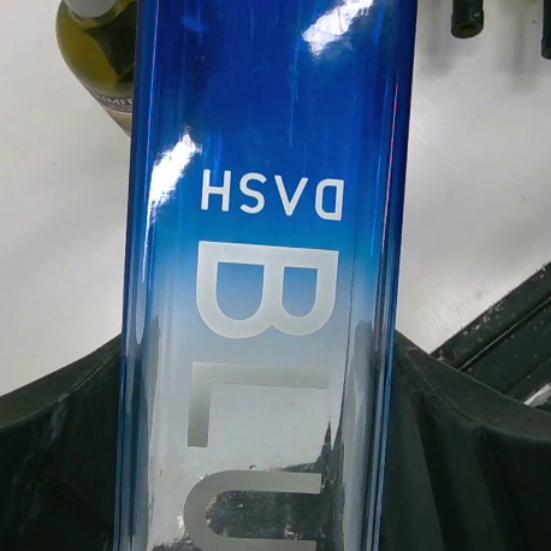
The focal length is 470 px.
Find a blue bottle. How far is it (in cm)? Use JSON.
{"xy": [273, 96], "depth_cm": 10.2}
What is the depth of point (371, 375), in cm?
10.6
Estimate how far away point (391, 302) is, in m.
0.11
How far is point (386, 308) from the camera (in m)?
0.11
